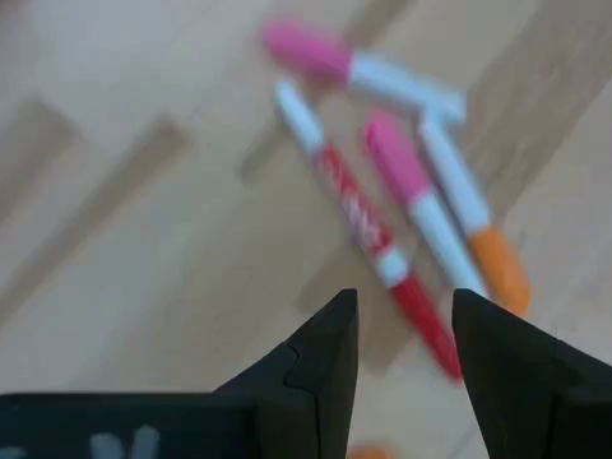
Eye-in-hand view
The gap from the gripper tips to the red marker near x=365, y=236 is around 2.4 inches.
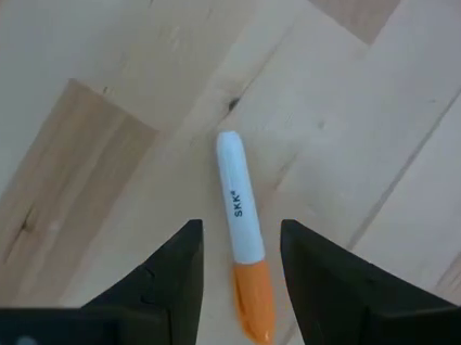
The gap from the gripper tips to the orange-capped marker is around 1.2 inches.
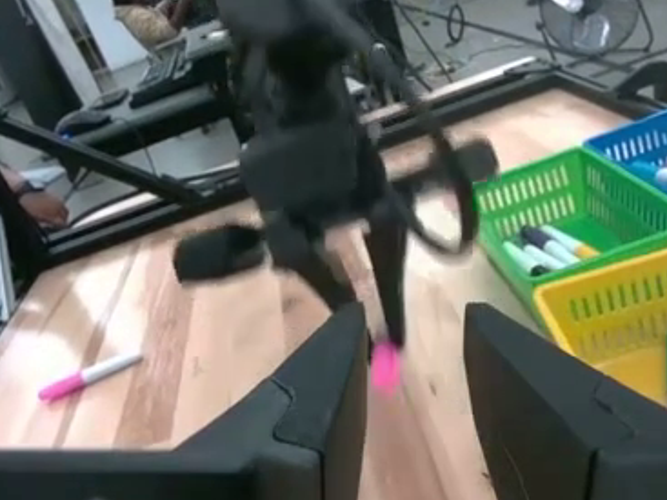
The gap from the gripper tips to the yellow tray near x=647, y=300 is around 10.7 inches.
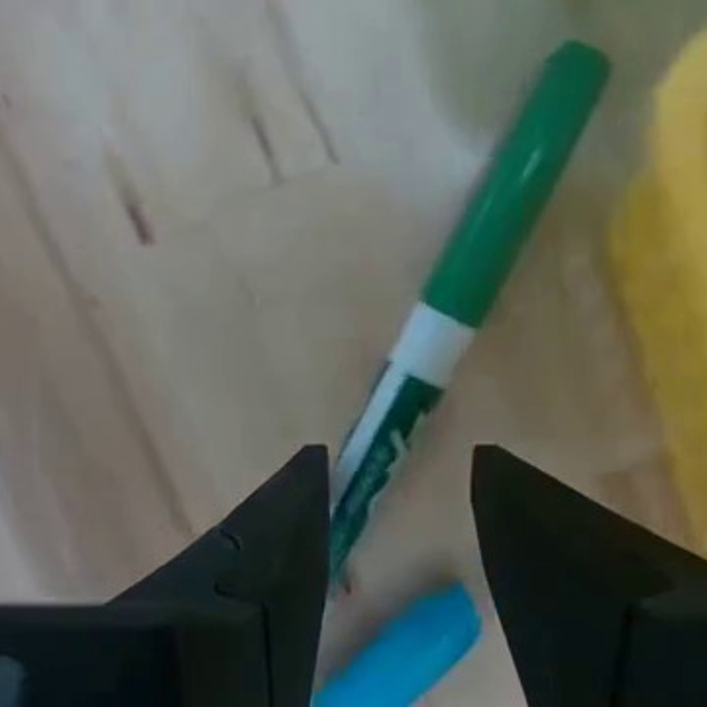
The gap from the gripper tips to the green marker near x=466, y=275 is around 1.3 inches.
